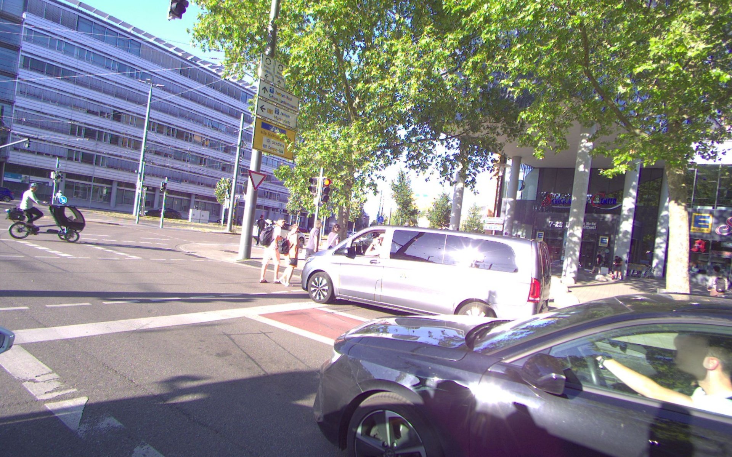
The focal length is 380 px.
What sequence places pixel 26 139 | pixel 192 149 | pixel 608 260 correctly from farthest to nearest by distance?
pixel 192 149
pixel 26 139
pixel 608 260

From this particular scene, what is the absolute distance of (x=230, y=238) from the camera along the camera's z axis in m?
26.8

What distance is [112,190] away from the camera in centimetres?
5450

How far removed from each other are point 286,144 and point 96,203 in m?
51.9

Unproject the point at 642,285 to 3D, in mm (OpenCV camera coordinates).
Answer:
(18195, 2977, 24911)

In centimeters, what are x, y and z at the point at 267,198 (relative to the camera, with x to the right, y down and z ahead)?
(-2087, -802, 7798)

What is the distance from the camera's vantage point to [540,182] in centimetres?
3820

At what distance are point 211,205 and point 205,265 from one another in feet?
202

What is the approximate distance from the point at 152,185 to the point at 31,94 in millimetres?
17048

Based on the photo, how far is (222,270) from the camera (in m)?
11.3

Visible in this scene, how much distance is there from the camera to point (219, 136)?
219 feet

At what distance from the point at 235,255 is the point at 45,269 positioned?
8.08m

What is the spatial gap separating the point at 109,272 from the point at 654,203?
3944cm

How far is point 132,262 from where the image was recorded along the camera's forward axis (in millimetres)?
10504

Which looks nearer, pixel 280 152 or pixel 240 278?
pixel 240 278

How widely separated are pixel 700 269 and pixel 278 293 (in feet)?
122

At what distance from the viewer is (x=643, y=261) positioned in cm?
3313

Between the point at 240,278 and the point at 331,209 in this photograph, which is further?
the point at 331,209

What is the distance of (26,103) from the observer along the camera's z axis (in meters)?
46.2

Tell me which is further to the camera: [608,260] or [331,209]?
[608,260]

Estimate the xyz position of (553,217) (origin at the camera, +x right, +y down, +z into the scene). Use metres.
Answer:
(16.81, -1.83, 34.15)

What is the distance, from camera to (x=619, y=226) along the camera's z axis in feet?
99.7

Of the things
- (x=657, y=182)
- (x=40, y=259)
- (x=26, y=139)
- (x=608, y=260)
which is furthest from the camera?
(x=26, y=139)
